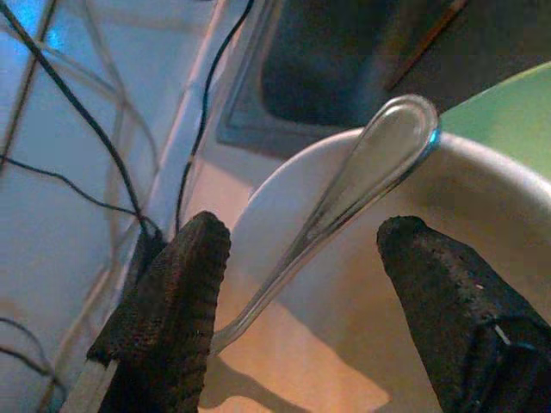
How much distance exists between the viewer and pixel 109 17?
384mm

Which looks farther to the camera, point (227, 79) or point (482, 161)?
point (227, 79)

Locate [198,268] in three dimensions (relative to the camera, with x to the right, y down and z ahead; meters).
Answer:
(-0.018, 0.014, 0.079)

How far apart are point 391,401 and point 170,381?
0.100 metres

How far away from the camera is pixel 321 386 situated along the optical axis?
0.151 meters

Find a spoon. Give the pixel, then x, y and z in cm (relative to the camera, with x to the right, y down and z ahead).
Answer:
[345, 194], at (1.9, -0.3, 9.8)

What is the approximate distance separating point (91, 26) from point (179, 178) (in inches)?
7.74

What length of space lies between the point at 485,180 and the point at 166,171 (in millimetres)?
439

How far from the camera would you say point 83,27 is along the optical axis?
1.215 feet

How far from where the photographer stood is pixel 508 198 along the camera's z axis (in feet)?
0.241

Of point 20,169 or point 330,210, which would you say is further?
point 20,169

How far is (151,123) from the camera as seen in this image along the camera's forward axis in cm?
44.5

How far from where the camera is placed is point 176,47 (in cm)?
43.5

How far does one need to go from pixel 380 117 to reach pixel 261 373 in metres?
0.123

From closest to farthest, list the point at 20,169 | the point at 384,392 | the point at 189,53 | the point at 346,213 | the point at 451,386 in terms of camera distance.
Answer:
the point at 451,386 → the point at 346,213 → the point at 384,392 → the point at 20,169 → the point at 189,53

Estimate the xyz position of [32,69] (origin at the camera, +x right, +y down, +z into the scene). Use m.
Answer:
(-0.247, -0.139, 0.348)

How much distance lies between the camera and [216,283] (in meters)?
0.093

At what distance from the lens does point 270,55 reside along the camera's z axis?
39.6 cm
